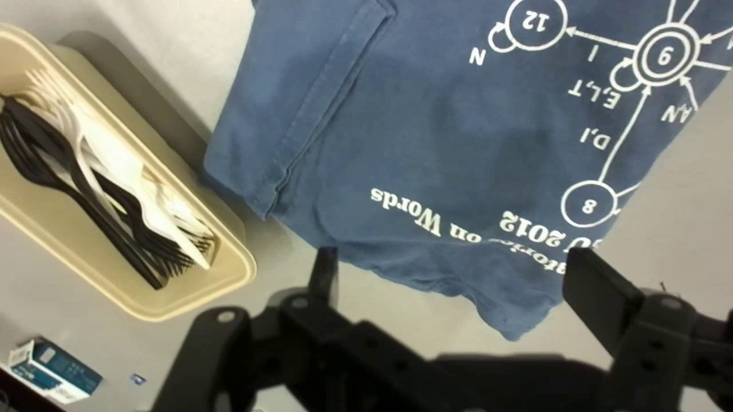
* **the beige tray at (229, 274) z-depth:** 34.8 centimeters
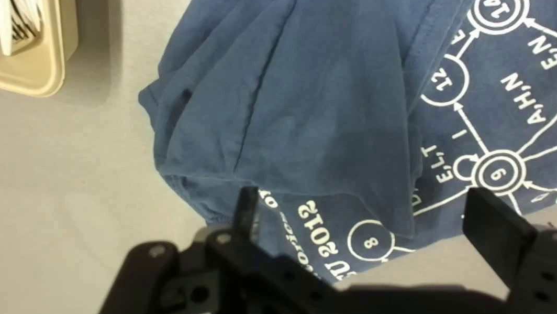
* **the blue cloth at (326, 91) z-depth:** 22.5 centimeters
